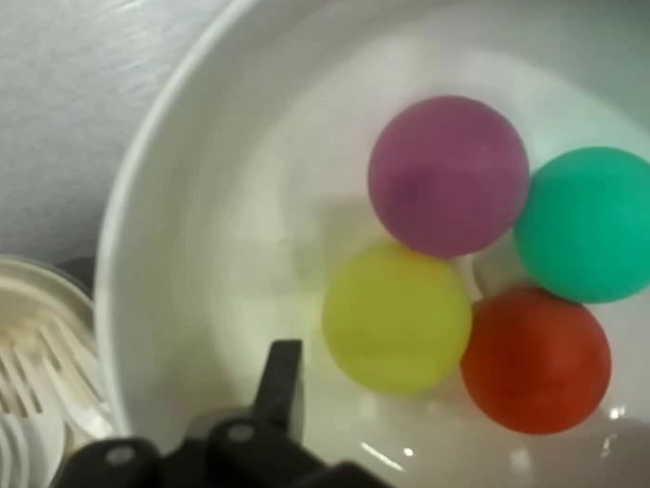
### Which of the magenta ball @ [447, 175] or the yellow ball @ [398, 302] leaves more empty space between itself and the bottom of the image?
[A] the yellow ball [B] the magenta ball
[B]

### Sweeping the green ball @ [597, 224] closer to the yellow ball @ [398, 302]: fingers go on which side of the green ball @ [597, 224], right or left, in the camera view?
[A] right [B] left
[A]

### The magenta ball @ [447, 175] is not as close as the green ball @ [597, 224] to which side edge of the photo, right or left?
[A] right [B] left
[A]

